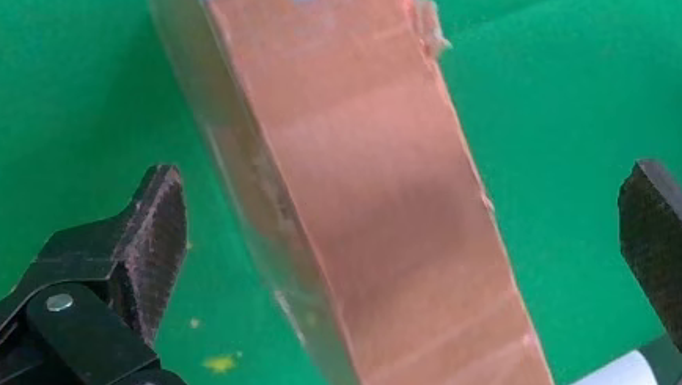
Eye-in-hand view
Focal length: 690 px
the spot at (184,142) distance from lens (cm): 42.5
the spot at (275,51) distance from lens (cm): 16.8
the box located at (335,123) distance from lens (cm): 17.5
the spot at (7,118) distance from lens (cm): 39.9
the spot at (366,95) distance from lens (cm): 17.6
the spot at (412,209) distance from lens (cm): 18.5
